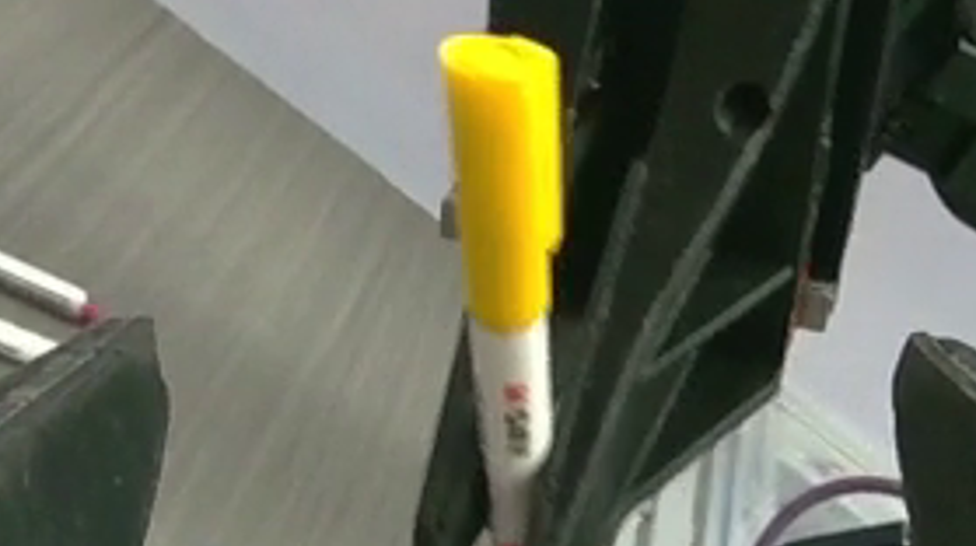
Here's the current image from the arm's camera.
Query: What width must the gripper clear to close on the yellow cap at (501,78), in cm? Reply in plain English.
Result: Roughly 1.3 centimeters.
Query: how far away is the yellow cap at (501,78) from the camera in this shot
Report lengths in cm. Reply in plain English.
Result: 15.6 centimeters, roughly.
